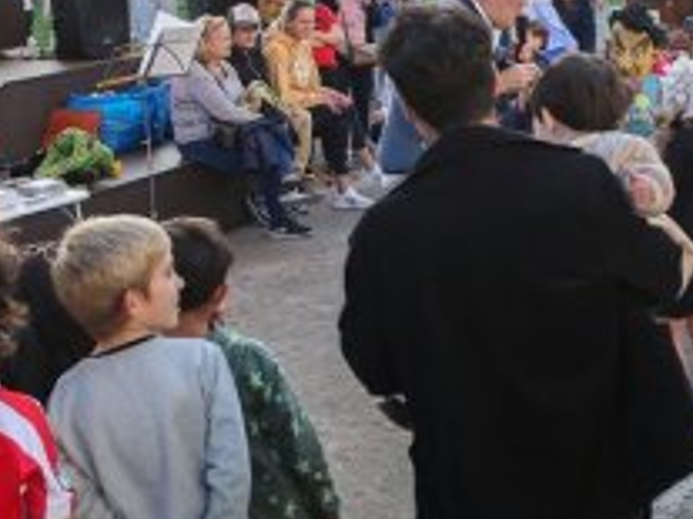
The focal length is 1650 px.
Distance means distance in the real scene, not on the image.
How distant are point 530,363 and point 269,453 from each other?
3.08 ft

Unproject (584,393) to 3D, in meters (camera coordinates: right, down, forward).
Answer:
(0.48, 0.27, 3.32)

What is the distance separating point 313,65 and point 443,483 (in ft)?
28.7

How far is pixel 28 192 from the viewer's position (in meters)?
8.33

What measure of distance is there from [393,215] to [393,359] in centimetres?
31

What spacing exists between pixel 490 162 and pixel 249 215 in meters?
8.03

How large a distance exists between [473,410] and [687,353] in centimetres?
431

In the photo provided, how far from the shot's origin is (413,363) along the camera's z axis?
133 inches

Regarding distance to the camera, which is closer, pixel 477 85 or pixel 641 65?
pixel 477 85

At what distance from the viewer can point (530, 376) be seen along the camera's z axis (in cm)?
328

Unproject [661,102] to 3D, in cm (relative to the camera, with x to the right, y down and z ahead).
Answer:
(133, -67, 691)

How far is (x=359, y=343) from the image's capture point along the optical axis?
11.3 ft

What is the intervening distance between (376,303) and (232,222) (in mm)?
7834

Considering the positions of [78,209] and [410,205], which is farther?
[78,209]

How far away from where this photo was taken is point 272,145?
10817 mm

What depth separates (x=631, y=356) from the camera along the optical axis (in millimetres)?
3360

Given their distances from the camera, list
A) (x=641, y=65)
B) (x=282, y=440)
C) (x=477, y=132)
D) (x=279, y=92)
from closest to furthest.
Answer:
(x=477, y=132) → (x=282, y=440) → (x=641, y=65) → (x=279, y=92)

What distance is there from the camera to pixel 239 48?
454 inches

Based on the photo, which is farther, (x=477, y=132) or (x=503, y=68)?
(x=503, y=68)

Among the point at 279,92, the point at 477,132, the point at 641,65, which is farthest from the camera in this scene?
the point at 279,92

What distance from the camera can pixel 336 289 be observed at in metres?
9.40

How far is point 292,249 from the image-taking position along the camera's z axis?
34.3 feet

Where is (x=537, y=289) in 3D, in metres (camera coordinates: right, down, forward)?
(0.37, 0.06, 3.23)
